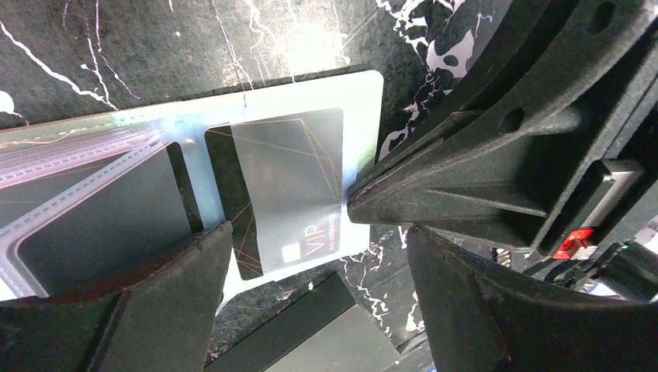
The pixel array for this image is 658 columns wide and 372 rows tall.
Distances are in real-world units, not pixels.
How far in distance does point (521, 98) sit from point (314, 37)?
74 mm

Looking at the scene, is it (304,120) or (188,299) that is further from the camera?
(304,120)

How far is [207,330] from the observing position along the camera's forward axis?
0.120m

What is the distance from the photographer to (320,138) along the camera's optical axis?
0.144m

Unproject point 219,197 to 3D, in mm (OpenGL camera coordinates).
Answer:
(-41, -3, -133)

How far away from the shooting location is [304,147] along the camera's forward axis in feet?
0.465

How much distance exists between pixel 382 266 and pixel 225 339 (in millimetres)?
107

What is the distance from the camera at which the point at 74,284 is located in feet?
0.299

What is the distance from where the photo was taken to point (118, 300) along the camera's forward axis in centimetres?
6.9

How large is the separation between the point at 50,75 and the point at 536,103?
0.468ft

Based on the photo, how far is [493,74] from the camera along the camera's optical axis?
12.2 centimetres

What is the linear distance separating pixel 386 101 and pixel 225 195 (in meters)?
0.083

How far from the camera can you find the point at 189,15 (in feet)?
0.344

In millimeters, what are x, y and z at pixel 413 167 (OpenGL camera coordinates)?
(36, 9, -133)

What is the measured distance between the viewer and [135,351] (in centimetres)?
7.4

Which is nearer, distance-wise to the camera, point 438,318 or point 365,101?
point 438,318

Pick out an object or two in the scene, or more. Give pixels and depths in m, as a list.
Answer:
- card holder (295, 88): 0.131 m

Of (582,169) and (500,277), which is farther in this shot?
(582,169)
